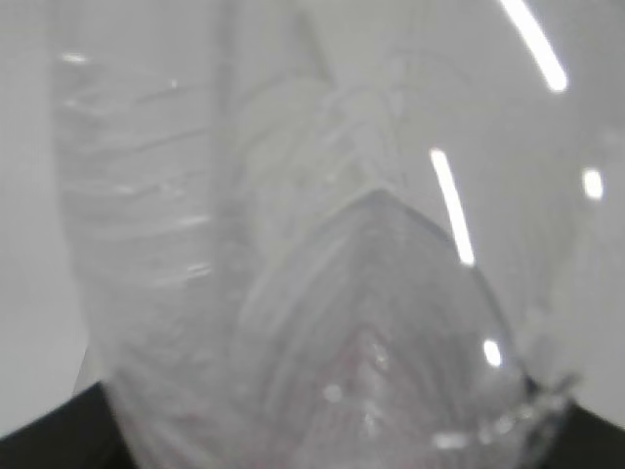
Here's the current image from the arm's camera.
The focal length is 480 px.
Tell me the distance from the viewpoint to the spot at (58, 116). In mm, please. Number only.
435
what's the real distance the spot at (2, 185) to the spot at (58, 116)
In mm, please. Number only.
79
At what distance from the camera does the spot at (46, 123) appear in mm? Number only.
429
